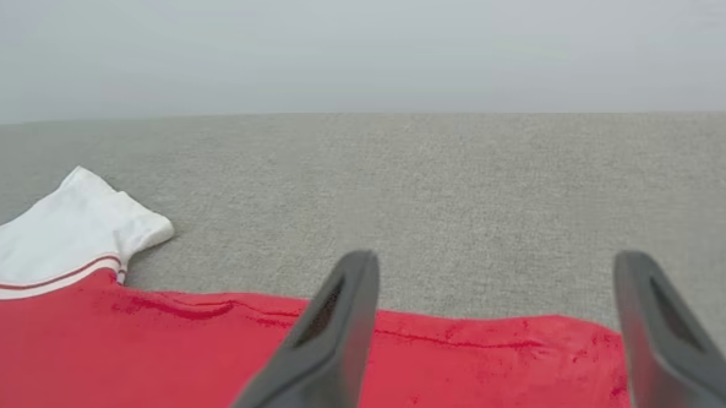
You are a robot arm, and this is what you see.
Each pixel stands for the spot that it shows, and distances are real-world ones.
Question: Based on this photo, what's the distance between pixel 397,381 and pixel 448,177?
Answer: ~17.6cm

Question: What distance is there between pixel 16,74 and pixel 288,38?
Answer: Close to 41.5cm.

Question: So which is further, pixel 16,74 or pixel 288,38?
Answer: The more distant is pixel 16,74.

